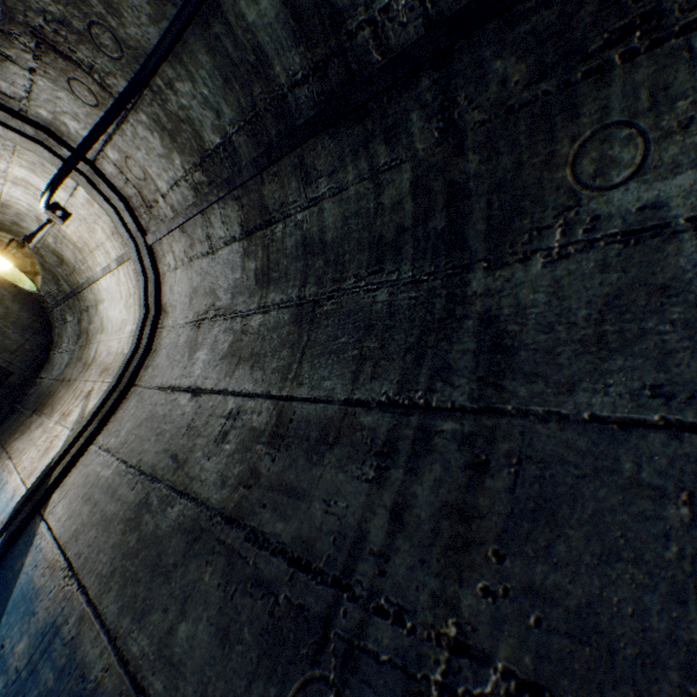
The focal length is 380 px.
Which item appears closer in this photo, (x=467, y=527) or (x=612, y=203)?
(x=467, y=527)

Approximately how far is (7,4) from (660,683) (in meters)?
2.23

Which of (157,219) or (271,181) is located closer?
(271,181)

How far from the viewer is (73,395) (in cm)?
281

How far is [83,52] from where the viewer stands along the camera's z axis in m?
1.36

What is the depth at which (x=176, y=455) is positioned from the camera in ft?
4.23

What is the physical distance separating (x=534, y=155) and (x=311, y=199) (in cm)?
69

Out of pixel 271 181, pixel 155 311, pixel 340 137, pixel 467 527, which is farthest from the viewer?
pixel 155 311

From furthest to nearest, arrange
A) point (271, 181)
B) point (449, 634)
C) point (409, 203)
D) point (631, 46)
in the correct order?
1. point (271, 181)
2. point (409, 203)
3. point (631, 46)
4. point (449, 634)

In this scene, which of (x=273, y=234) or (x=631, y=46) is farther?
(x=273, y=234)

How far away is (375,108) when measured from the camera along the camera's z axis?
38.6 inches

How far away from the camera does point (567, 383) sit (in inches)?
23.6

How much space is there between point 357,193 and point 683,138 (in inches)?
28.1

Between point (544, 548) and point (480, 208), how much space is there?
0.66 metres

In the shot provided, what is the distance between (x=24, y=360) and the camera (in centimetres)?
444

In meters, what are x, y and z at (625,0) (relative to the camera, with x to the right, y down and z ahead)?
(0.46, -0.58, 0.62)

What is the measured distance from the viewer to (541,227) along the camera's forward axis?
725mm

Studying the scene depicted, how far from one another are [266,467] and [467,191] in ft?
2.68

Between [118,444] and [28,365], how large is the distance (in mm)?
3932

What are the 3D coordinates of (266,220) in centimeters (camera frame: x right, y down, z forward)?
(-31, -48, 140)

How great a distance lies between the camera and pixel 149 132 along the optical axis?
1.58m

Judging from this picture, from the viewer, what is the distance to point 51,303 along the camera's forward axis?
4310 mm

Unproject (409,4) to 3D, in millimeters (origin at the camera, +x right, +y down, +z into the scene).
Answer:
(136, -772, 832)
